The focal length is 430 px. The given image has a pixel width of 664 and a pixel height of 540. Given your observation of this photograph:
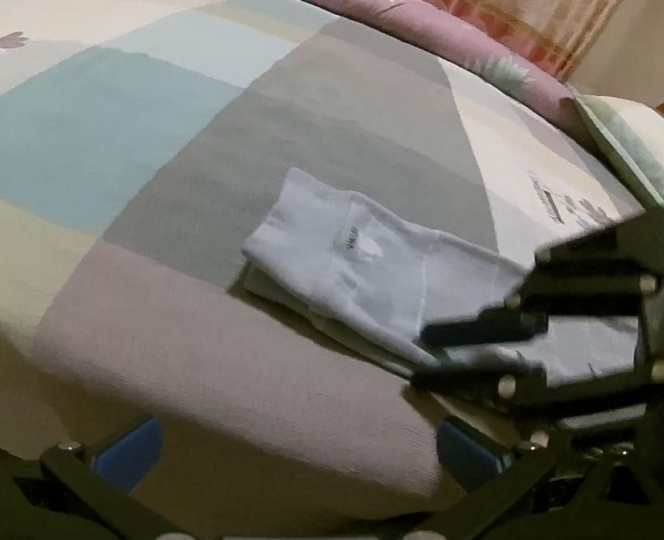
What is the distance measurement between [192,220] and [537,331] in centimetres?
17.5

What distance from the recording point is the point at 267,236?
19.3 centimetres

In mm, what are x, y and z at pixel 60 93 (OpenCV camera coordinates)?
(-207, -146, 262)

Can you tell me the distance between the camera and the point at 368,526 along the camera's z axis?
0.164 m

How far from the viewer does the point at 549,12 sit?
6.431 feet

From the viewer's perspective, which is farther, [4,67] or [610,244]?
[4,67]

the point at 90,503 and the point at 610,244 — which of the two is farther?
the point at 610,244

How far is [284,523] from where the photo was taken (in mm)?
162

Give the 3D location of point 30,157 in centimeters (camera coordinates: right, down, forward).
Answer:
(-17.9, -7.4, 20.3)

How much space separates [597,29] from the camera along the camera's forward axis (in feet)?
6.347

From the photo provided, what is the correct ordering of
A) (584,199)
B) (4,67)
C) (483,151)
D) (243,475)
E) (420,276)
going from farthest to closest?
(584,199)
(483,151)
(4,67)
(420,276)
(243,475)

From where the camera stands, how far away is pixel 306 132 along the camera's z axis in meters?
0.327

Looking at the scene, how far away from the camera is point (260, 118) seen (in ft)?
1.048

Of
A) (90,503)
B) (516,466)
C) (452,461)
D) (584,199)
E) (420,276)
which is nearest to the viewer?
(90,503)

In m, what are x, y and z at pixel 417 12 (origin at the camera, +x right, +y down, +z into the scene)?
(0.213, -0.620, 0.869)

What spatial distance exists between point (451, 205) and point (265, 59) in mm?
269

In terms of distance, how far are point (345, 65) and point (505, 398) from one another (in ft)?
1.615

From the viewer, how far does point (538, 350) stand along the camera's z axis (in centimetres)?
23.5

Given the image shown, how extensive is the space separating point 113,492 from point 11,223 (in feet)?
0.558

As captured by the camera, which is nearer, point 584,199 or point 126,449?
point 126,449

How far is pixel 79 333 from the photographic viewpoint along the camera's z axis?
5.79 inches

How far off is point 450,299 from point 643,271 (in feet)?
0.367

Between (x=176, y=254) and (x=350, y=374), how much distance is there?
0.326ft
